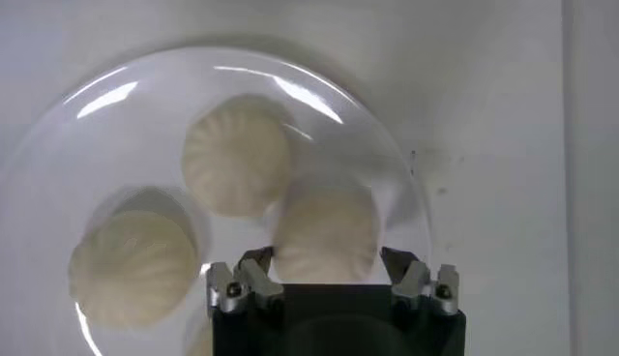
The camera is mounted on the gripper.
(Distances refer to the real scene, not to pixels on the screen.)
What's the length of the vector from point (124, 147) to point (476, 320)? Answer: 30.6 centimetres or so.
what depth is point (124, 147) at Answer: Point (124, 147) sits about 22.7 centimetres away.
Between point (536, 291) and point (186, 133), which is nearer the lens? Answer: point (186, 133)
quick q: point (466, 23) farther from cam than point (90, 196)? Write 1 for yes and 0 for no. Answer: 1
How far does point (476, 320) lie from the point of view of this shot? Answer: Approximately 25.9 centimetres.
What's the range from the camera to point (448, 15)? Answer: Close to 26.8 centimetres.
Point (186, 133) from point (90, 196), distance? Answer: approx 8.2 centimetres
